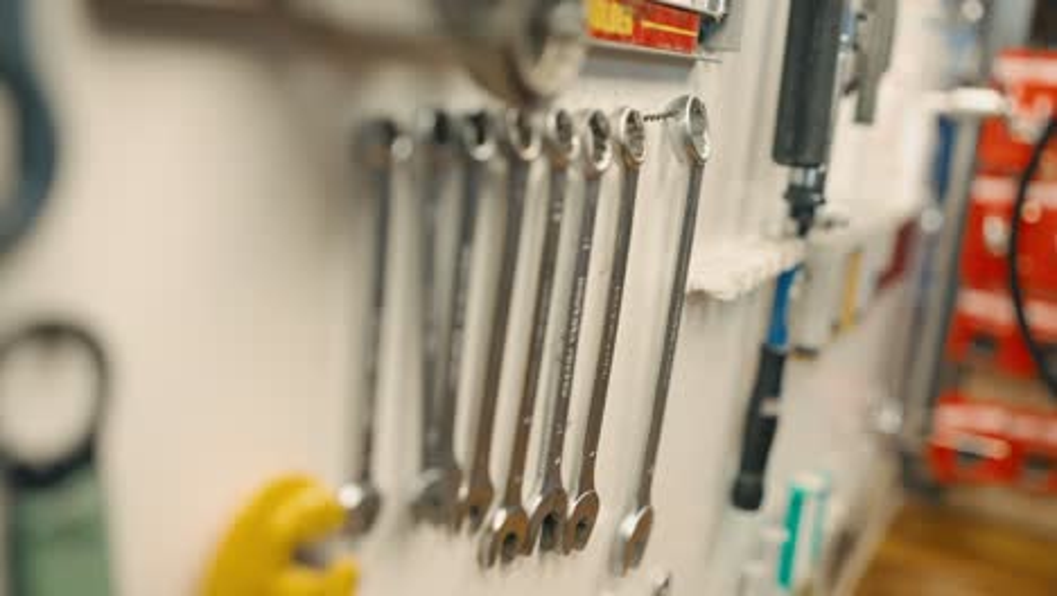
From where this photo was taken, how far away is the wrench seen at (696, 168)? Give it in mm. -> Around 764 mm
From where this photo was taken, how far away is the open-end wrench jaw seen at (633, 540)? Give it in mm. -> Around 806 mm
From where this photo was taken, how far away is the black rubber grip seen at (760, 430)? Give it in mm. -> Around 936 mm
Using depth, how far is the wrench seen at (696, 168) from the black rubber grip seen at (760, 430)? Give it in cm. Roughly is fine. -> Around 23 cm
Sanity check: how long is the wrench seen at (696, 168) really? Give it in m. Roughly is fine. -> Around 0.23 m
